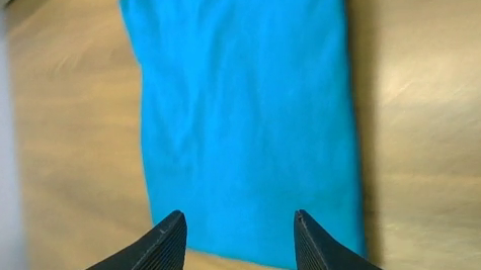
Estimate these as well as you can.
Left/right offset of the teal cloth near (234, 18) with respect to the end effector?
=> 0.5 cm left or so.
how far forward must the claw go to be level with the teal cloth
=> The teal cloth: 14.3 cm.
